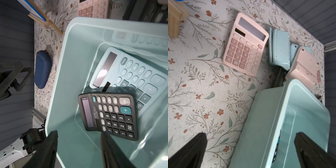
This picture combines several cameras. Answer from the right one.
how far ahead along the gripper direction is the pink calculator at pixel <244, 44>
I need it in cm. Approx. 24.4 cm.
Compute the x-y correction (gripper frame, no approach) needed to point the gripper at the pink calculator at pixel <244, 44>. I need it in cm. Left: 1.4 cm, up: 5.7 cm.
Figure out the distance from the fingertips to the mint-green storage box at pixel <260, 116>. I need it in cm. Approx. 14.0 cm.
